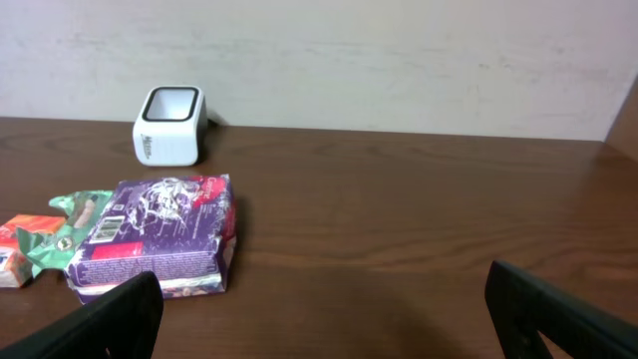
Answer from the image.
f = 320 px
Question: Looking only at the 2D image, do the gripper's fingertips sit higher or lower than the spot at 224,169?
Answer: lower

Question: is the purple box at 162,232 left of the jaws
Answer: yes

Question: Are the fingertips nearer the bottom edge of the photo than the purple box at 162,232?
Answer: yes

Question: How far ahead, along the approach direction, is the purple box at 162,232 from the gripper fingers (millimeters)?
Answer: 153 mm

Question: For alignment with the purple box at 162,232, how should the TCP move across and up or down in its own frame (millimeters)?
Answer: left: 129 mm and down: 82 mm

